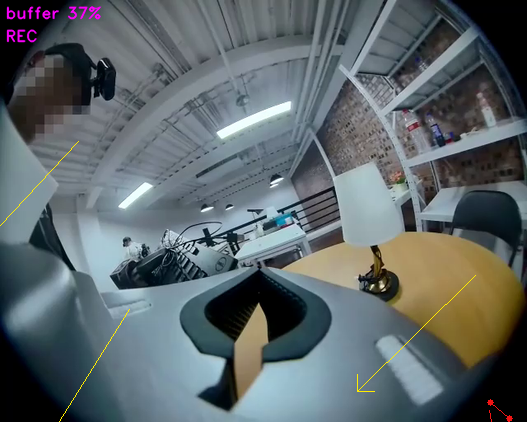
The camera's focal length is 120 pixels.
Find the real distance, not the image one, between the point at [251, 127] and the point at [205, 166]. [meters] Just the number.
1.50
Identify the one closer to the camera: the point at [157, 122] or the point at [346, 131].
point at [157, 122]
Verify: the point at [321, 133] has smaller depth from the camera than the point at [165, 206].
Yes.
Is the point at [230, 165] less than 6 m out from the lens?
Yes.
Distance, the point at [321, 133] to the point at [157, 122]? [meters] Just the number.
3.23
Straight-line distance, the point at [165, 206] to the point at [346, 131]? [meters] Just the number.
6.18
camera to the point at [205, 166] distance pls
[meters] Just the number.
2.99
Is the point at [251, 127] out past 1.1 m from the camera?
Yes.
